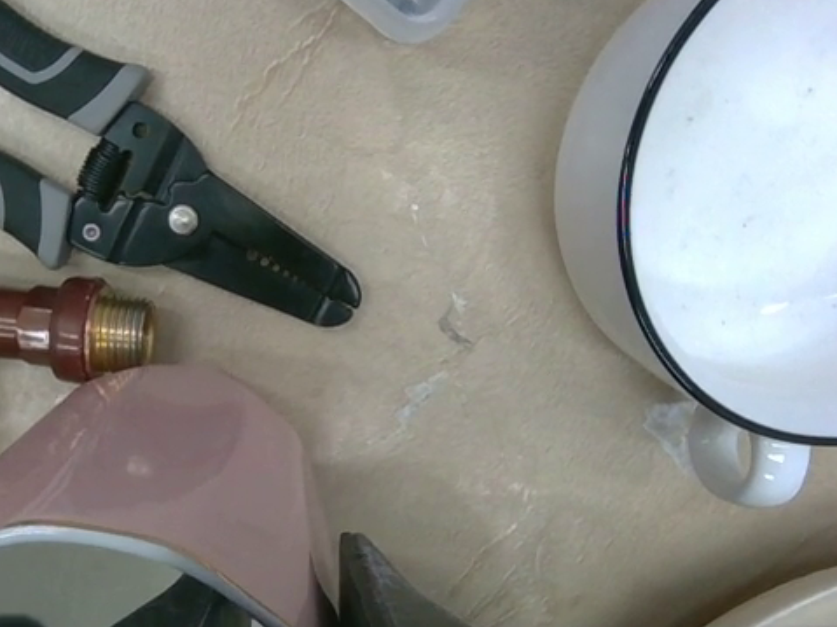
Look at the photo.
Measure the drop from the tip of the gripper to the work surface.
about 7.3 centimetres
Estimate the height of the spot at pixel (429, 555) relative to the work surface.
about 0.0 centimetres
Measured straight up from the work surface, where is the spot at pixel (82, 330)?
about 2.4 centimetres
